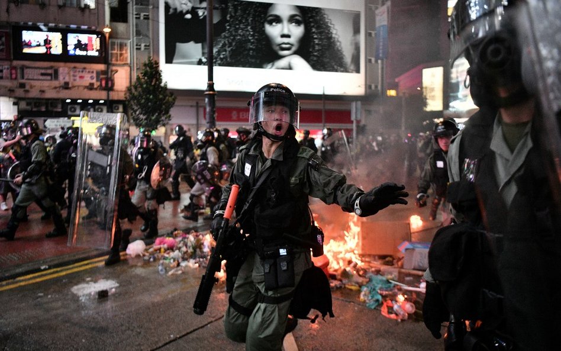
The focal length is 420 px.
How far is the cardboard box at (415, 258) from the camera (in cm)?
472.3
